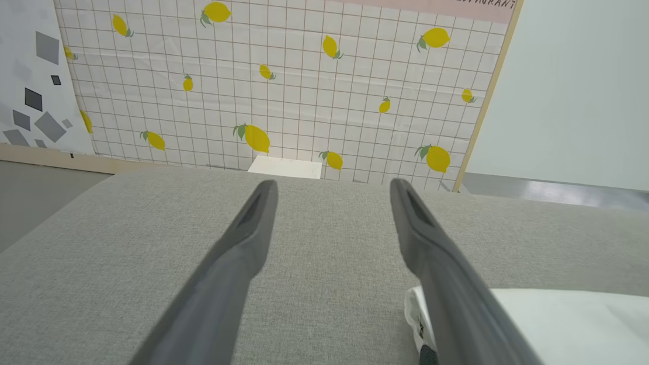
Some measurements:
Need depth of the surface at (240,90) from the camera. I need it in centimetres. Around 80.4 centimetres
Please estimate how far the surface at (202,188) lies from the surface at (215,165). I need it in centimetres. Around 58.3 centimetres
How far into the scene is the surface at (462,207), counting from the camera? I need it in centimetres. Around 38.5 centimetres
What's the depth of the surface at (396,114) in this frame? I need it in centimetres. Around 81.8 centimetres
Is the surface at (215,165) farther from the camera than the surface at (186,170), or is it the other way around? The surface at (215,165)
distance from camera to the surface at (580,165)? I need it in centimetres. Around 104.6 centimetres
the depth at the surface at (202,188)? I need it in centimetres. Around 37.8 centimetres
